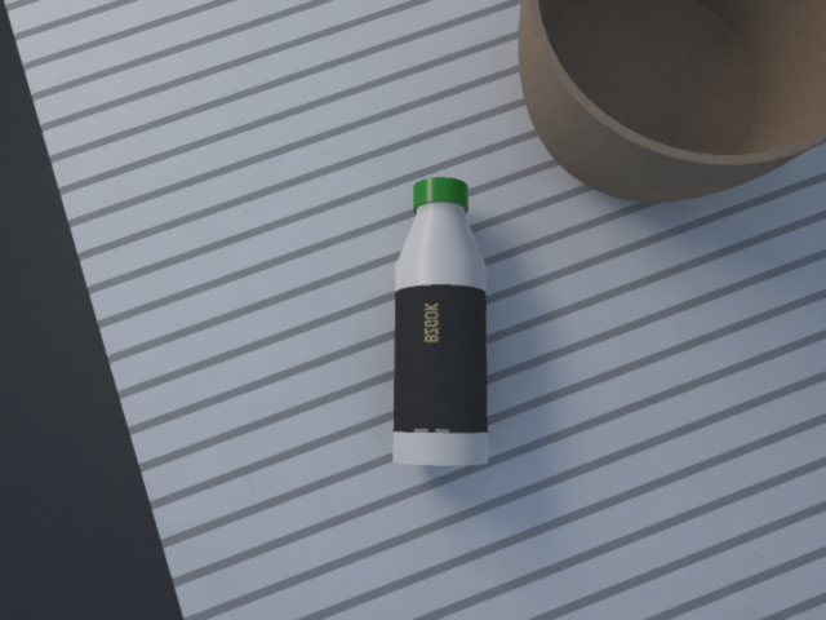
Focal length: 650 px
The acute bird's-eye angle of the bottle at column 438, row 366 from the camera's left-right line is 90°.
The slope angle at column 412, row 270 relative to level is 40°.
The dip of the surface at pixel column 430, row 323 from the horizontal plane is 15°.
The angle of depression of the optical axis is 80°.
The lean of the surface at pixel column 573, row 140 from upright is 5°.
